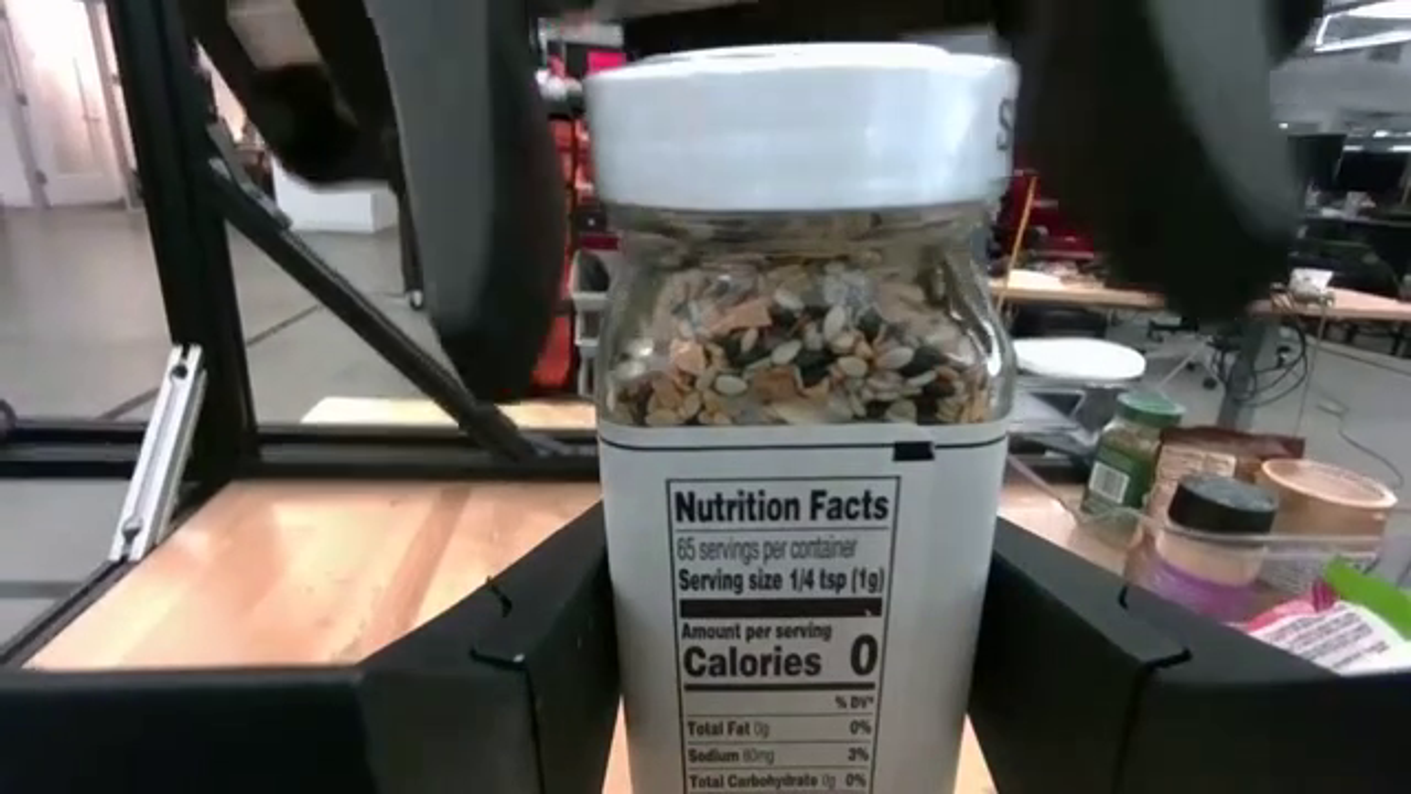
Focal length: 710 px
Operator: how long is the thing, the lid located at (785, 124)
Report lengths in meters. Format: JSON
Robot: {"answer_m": 0.039}
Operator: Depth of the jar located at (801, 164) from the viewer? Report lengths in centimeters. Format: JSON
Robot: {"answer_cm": 5.9}
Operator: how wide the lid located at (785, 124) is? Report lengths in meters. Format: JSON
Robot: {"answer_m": 0.013}
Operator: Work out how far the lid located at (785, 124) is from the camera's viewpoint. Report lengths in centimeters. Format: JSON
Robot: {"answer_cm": 5.8}
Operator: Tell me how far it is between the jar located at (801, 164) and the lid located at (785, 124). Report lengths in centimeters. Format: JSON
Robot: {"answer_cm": 0.3}
